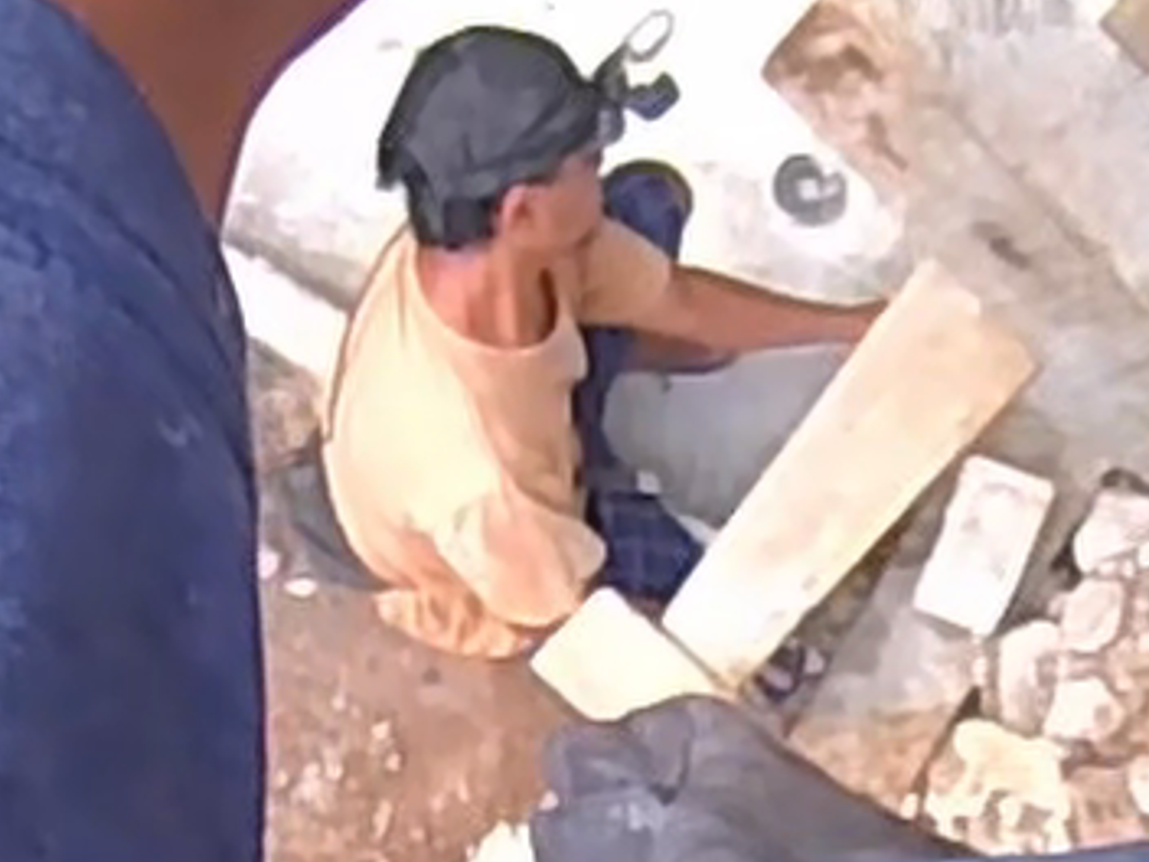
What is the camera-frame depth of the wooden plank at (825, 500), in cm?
63.6
